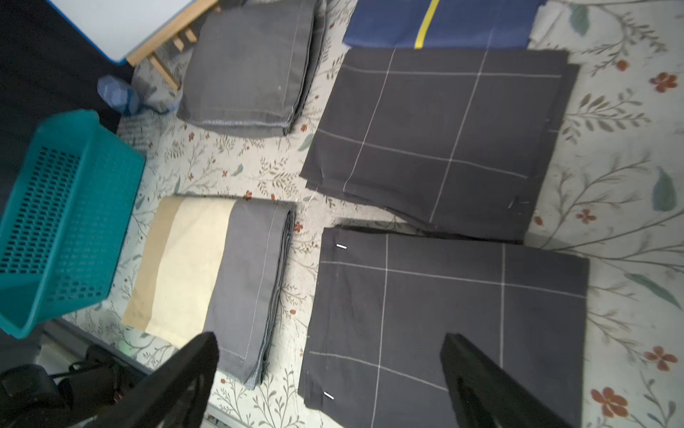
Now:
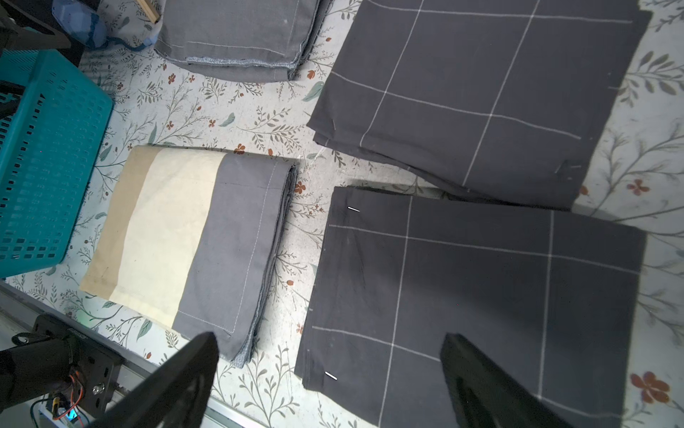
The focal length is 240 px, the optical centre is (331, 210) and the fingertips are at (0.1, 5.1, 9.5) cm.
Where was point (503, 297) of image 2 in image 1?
[468, 322]
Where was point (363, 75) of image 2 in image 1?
[344, 128]
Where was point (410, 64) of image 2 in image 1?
[383, 118]
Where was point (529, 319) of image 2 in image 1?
[490, 341]
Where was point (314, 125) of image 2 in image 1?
[305, 175]
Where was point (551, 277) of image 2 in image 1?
[505, 303]
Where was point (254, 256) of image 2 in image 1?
[261, 290]
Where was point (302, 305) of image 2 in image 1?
[304, 332]
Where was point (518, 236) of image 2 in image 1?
[476, 267]
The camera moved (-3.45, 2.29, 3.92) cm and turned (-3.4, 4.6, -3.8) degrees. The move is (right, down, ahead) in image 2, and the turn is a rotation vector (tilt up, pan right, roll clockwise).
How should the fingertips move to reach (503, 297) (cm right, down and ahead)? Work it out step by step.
In image 1: (468, 322)
Lens distortion: small
Without the rotation = (468, 322) rotated by (3.4, -4.6, 3.8) degrees = (434, 309)
Shift in x = 434 - 503 = -69 px
Pixels from centre = 434 - 331 = 103 px
Depth = (focal length * move right - pixels from centre * move ahead) / shift = (240 * (-3.45) - 103 * 3.92) / (-69) = (-828 - 403.76) / (-69) = -1231.76 / (-69) = 17.9 cm
Right of the camera: about 12.9 cm
Down from the camera: about 6.1 cm
From the fingertips = (right, down, depth) - fingertips = (12.9, 6.1, 17.9) - (0.1, 5.1, 9.5) = (12.8, 1.0, 8.4) cm
Between the fingers? no
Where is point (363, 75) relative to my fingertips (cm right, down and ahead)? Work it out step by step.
In image 1: (344, 128)
Lens distortion: small
Without the rotation = (344, 128) rotated by (3.4, -4.6, 3.8) degrees = (331, 112)
Shift in y = 112 - 75 = 37 px
Pixels from centre = 112 - 210 = -98 px
Depth = (focal length * move down - pixels from centre * move ahead) / shift = (240 * 2.29 - (-98) * 3.92) / 37 = (549.6 - (-384.16)) / 37 = 933.76 / 37 = 25.2 cm
Right of the camera: about 3.4 cm
Down from the camera: about -13.2 cm
From the fingertips = (right, down, depth) - fingertips = (3.4, -13.2, 25.2) - (0.1, 5.1, 9.5) = (3.3, -18.3, 15.7) cm
Between the fingers? no
